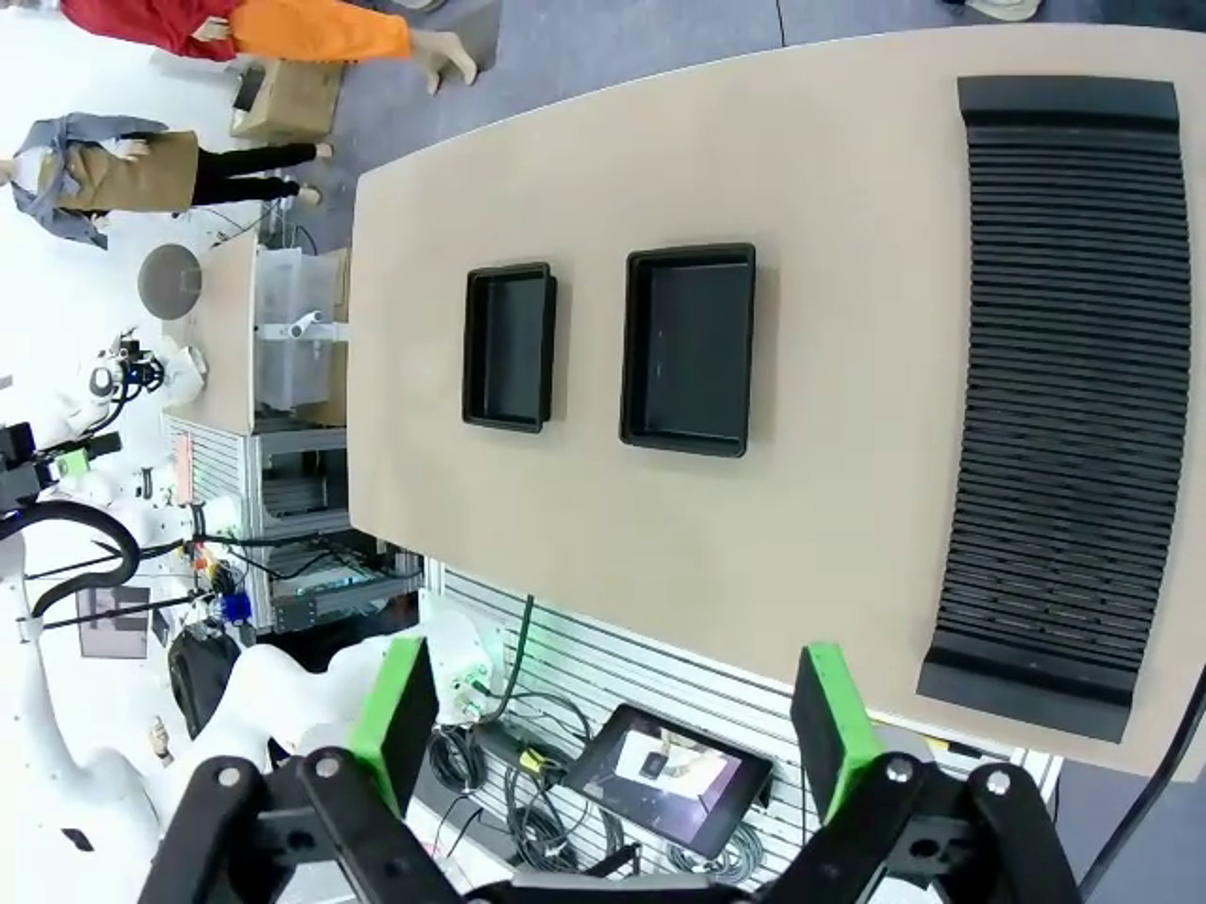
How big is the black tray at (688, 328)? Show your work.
Real span ≈ 19.0 cm
Opposite edges: (683, 450), (692, 247)
Span in pixels = √((692 − 683)² + (450 − 247)²) = 203 px
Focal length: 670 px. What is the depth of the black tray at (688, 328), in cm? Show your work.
Distance = focal length × real span ÷ span in pixels = 670 × 19.0 ÷ 203 = 62.7 cm
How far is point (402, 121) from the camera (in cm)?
236.6
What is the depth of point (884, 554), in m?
0.534
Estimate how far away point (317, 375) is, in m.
2.121
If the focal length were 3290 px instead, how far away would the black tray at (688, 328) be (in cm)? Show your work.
Distance = focal length × real span ÷ span in pixels = 3290 × 19.0 ÷ 203 = 307.9 cm
